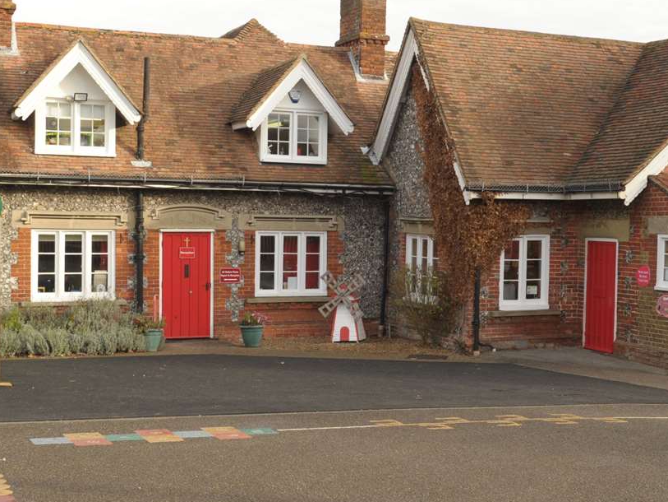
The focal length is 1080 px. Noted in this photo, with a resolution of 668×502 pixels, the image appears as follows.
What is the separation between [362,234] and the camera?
24.1 m

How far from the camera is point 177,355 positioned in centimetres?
2002

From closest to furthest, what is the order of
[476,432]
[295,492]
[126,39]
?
[295,492], [476,432], [126,39]

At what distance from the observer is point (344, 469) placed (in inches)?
409

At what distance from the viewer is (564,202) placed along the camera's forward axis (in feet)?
71.3

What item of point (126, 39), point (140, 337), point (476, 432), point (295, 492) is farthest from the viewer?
point (126, 39)

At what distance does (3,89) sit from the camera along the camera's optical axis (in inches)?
895

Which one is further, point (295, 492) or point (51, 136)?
point (51, 136)

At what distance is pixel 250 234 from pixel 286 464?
12777 mm

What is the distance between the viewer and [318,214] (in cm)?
2358

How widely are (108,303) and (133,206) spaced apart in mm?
2048

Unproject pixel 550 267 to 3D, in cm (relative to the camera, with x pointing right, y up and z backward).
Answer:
(437, -34, -2165)

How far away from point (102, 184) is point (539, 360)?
9.13m

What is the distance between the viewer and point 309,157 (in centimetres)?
2389

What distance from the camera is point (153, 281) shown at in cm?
2220

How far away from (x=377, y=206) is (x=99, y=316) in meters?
6.76

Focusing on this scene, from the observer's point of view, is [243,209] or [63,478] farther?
[243,209]

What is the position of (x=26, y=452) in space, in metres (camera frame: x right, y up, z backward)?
(-3.05, -2.00, -10.93)

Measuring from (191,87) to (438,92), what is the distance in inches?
237

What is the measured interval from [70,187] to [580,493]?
14411 millimetres

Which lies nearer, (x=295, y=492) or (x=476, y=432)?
(x=295, y=492)

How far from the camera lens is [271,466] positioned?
10492mm

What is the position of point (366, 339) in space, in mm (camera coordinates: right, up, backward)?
(718, -1917, -23509)
